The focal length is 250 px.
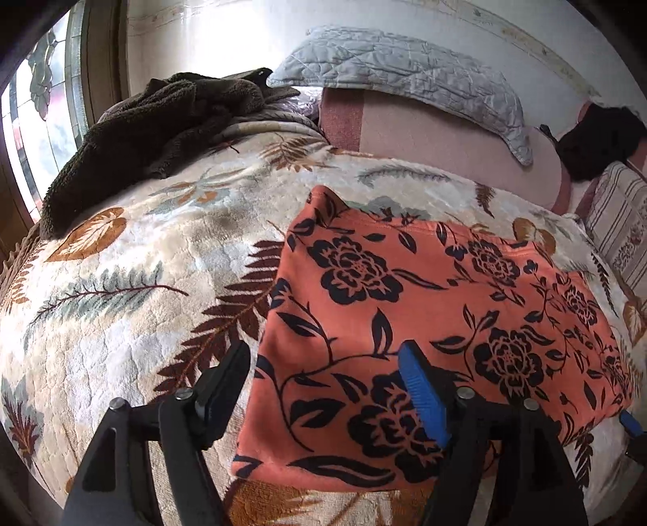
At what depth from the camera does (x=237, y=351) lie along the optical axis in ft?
0.327

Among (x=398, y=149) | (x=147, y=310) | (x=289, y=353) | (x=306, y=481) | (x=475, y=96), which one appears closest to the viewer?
(x=306, y=481)

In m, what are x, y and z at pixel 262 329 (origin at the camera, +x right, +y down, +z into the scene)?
(-0.046, 0.039, 0.182)

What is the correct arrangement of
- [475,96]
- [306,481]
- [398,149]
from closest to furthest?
1. [306,481]
2. [475,96]
3. [398,149]

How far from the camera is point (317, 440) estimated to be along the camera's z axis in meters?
0.105

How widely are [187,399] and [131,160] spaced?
0.441 metres

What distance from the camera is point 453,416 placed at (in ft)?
0.215

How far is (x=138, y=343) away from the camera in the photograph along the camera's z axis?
5.84 inches

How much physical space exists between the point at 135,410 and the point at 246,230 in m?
0.218

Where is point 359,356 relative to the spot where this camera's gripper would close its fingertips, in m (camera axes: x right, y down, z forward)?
(0.023, 0.014, 0.019)

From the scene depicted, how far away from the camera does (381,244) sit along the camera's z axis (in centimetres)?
23.0

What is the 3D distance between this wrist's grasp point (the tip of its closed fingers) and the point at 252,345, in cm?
6.6

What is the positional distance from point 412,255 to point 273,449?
0.650ft

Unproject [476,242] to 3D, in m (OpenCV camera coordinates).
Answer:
(0.180, -0.041, 0.247)

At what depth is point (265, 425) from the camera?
10.8cm

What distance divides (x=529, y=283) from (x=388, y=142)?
43.3 centimetres

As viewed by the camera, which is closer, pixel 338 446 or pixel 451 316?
pixel 338 446

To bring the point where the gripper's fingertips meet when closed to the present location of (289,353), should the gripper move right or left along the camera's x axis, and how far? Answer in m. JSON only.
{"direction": "left", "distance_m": 0.020}

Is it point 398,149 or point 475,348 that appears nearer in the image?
point 475,348

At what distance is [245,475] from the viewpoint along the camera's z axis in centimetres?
8.8

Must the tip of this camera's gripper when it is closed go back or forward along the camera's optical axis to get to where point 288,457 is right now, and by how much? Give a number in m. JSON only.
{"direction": "back", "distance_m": 0.035}

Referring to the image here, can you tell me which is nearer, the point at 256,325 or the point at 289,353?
the point at 289,353

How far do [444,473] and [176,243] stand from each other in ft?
0.845

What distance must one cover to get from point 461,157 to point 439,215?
0.950 ft

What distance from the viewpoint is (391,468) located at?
0.096 metres

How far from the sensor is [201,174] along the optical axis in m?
0.338

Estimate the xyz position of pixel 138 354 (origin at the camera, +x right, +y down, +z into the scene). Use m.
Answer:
(-0.140, 0.058, 0.143)
